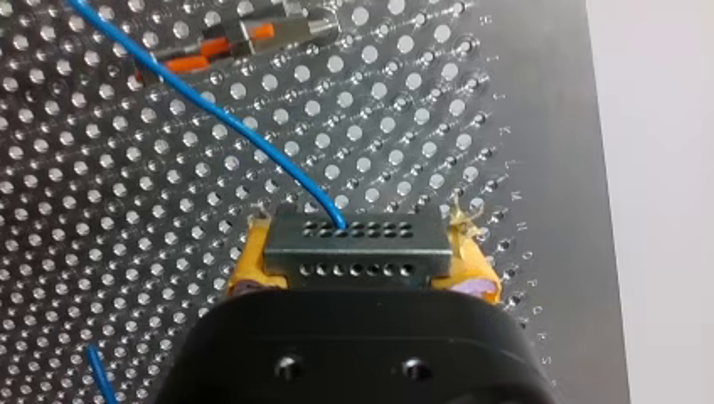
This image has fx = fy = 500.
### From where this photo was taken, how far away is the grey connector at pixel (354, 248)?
117 mm

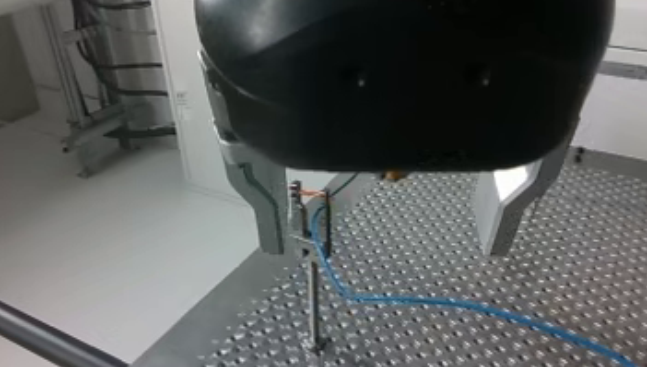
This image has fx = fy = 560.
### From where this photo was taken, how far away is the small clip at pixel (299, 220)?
436 mm

